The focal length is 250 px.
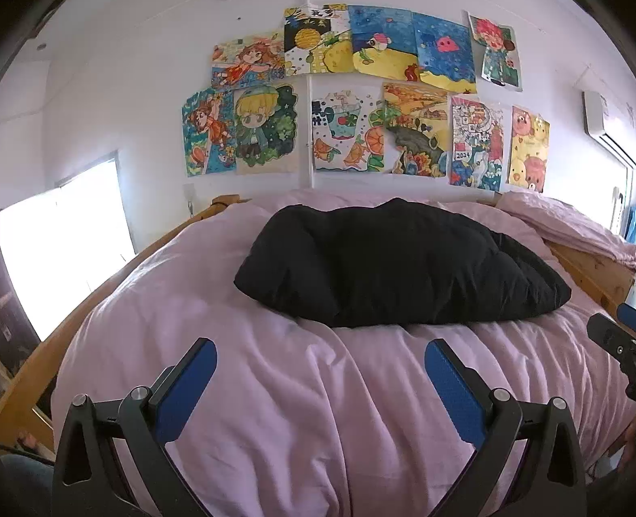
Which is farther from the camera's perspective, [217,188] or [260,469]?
[217,188]

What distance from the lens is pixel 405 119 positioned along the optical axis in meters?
0.759

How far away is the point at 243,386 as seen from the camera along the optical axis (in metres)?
0.198

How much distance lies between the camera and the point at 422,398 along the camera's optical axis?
18.8cm

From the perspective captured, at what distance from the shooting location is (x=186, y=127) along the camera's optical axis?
81.7cm

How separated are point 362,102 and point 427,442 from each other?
933 millimetres

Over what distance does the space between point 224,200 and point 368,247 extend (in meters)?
0.719

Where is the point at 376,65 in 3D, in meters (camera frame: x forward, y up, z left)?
(0.667, 0.689, -0.205)

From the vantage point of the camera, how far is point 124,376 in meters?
0.181

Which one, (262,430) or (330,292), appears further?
(330,292)

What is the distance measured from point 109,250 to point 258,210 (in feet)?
3.498

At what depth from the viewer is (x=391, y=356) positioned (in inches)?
9.23

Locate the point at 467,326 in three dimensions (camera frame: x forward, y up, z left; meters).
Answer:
(0.278, -0.090, -0.200)

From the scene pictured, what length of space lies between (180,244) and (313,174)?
1.890 feet

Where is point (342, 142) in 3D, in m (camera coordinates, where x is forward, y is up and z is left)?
(0.815, 0.417, -0.087)

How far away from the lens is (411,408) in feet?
0.596

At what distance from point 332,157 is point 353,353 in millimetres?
756

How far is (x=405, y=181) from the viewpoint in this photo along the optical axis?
0.864 m

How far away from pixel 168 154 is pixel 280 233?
897 mm

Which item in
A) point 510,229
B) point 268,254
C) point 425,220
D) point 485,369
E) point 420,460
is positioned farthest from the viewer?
point 510,229

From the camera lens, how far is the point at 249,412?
0.599 feet

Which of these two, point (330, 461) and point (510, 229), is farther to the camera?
point (510, 229)

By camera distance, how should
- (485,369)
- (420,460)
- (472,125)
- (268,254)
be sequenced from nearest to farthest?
(420,460) < (485,369) < (268,254) < (472,125)
